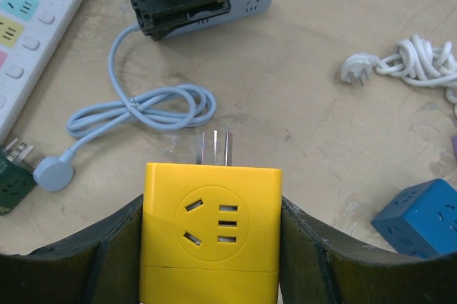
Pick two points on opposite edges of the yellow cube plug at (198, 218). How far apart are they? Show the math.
Physical span ≈ 5.7 cm
Edges: (142, 216), (280, 221)
Span in the image = sqrt((280 - 142)^2 + (221 - 216)^2) = 138 px
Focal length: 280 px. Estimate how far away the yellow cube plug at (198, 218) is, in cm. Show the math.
Depth = focal length * physical span / span in the image = 280 * 5.7 / 138 = 11.6 cm
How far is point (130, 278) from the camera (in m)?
0.106
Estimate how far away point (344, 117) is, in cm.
34.7
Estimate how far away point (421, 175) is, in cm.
32.3
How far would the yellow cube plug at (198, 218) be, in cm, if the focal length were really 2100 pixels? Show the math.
Depth = focal length * physical span / span in the image = 2100 * 5.7 / 138 = 86.7 cm
